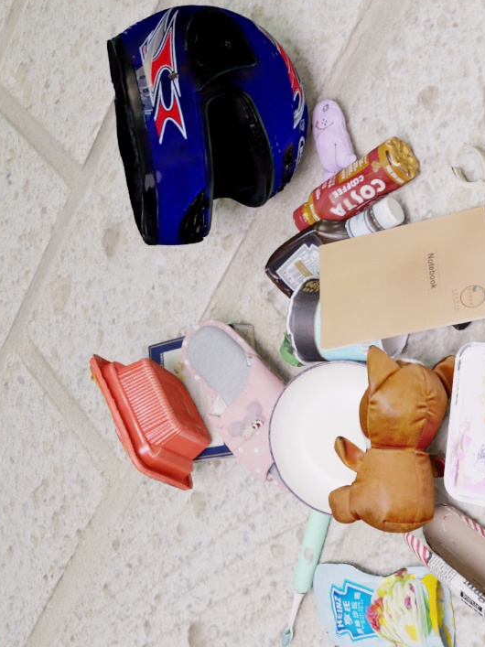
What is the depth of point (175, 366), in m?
1.173
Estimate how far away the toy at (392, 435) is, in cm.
92.5
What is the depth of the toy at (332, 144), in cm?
109.2
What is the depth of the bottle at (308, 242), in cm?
105.2
